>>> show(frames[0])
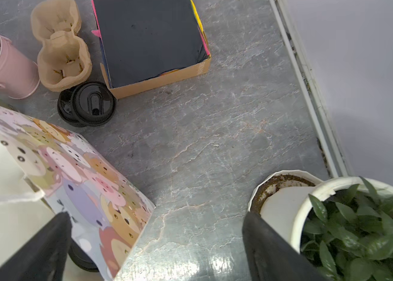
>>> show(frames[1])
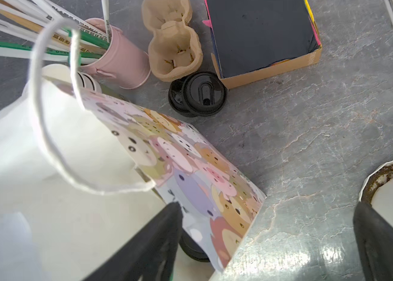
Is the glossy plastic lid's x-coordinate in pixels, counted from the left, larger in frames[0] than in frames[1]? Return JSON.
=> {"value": "no"}
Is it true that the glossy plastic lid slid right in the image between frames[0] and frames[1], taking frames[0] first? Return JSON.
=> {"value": "yes"}
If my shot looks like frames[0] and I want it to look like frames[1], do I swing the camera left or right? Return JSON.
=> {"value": "left"}
